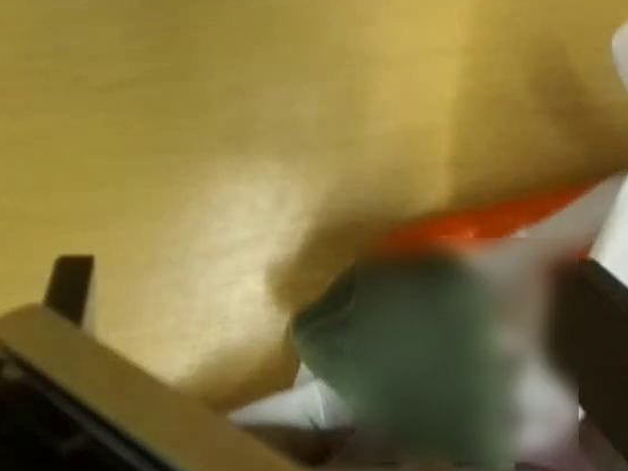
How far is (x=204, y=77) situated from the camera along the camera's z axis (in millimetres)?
310

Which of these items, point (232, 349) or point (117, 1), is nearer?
point (117, 1)

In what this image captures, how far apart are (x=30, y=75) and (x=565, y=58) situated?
201 millimetres

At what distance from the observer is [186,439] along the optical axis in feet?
0.301

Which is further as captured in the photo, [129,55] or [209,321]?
[209,321]

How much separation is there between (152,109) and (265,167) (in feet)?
0.160

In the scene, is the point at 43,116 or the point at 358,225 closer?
the point at 43,116

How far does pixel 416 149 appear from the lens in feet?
1.087

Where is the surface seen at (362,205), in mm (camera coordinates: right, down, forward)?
(18, -12, 333)

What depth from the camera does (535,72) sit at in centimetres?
33.3

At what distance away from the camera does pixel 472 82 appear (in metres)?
0.329

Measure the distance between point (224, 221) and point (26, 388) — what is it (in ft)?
0.727

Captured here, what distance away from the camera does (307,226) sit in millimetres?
331

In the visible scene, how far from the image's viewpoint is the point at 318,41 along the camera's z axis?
1.033ft

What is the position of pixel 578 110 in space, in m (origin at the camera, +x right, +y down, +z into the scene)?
(0.098, -0.048, 0.339)

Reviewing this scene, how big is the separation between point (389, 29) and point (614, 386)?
0.196m

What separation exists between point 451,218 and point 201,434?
248mm

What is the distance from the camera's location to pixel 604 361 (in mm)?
155

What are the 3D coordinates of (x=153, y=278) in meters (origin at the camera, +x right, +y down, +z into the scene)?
(-0.063, 0.017, 0.325)

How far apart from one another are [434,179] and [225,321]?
97mm

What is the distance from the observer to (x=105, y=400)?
0.317 feet
